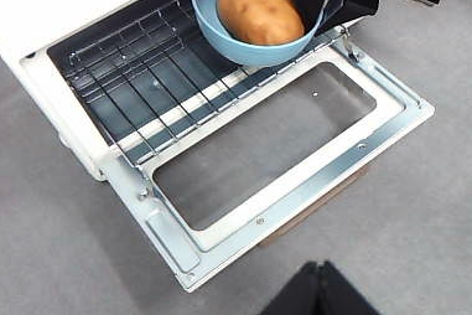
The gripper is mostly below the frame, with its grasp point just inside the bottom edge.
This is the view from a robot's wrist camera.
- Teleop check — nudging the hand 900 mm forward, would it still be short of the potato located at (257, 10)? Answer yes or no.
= no
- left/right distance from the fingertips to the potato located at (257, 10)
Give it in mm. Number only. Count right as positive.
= -57
